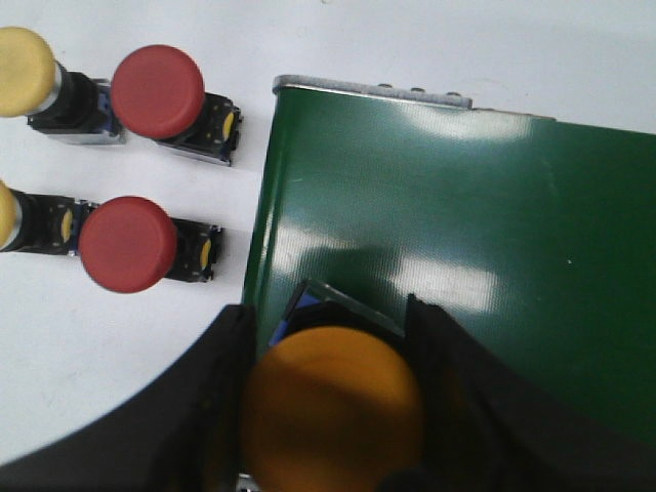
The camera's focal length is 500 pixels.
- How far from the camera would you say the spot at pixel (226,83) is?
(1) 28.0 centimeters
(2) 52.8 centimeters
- 1
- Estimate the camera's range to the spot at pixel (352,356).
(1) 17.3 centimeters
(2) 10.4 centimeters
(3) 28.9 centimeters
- 2
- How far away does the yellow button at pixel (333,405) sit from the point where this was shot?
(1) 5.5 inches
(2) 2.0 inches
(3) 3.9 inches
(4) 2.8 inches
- 3
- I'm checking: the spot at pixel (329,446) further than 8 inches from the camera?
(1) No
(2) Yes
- 1
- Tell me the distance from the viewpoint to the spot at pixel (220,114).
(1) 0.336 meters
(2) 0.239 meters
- 2
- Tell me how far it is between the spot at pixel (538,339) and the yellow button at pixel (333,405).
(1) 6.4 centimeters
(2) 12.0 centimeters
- 2
